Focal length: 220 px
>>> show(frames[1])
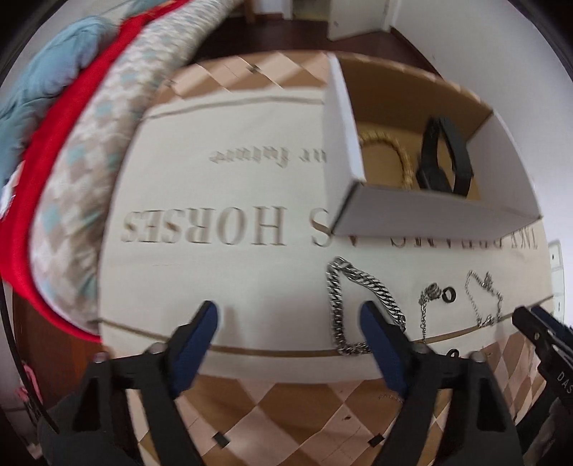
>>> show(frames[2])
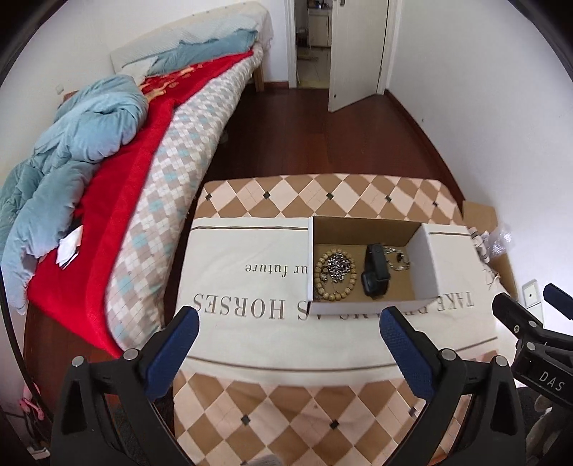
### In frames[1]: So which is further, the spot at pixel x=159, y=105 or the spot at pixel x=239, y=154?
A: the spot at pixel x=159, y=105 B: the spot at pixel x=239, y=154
A: the spot at pixel x=159, y=105

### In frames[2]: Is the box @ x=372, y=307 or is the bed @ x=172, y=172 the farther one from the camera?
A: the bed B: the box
A: the bed

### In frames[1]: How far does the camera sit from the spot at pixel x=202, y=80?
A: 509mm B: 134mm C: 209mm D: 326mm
C: 209mm

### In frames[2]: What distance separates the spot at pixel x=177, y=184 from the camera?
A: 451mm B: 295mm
A: 451mm

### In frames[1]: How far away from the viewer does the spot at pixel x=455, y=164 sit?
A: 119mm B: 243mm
A: 119mm

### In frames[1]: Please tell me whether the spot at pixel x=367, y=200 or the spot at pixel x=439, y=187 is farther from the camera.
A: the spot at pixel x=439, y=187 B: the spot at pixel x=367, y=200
A: the spot at pixel x=439, y=187

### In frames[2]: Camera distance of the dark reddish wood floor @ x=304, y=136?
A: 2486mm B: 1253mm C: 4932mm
B: 1253mm

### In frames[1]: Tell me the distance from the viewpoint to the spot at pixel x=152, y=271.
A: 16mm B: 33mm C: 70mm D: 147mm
D: 147mm

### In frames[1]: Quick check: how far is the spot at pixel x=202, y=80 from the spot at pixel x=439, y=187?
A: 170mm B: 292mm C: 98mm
B: 292mm

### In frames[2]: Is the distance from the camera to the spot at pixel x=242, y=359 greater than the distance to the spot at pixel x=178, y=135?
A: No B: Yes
A: No

